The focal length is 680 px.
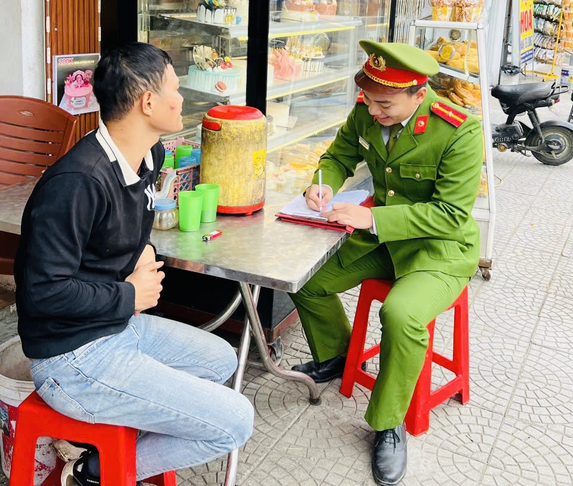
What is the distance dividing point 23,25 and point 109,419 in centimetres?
227

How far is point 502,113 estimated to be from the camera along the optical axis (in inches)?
381

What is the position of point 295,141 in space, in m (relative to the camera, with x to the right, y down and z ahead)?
(0.06, -0.63, 4.25)

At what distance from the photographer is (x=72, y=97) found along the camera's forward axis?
11.8ft

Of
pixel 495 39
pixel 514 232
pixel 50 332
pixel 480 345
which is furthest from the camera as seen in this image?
pixel 495 39

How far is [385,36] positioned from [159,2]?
92.4 inches

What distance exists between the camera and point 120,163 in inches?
73.4

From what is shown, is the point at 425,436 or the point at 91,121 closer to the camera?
the point at 425,436

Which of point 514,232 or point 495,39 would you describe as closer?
point 514,232

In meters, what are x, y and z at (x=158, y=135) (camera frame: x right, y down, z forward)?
(-0.38, -0.32, 2.00)

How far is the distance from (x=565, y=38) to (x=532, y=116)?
482 cm

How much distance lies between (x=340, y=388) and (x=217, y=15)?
1894 millimetres

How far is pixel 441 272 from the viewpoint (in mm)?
2811

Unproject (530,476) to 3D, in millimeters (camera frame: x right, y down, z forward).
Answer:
(958, 918, 2672)

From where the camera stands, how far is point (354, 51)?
4988 mm

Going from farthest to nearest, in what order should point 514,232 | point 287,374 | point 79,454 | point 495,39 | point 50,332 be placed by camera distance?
point 495,39, point 514,232, point 287,374, point 79,454, point 50,332

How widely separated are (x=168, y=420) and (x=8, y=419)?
771mm

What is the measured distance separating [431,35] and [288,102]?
132 cm

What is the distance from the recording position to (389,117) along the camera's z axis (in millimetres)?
2768

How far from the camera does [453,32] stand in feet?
15.0

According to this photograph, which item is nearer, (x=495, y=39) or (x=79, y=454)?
(x=79, y=454)

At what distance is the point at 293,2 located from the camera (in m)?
3.99

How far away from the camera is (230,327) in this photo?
3.44 meters
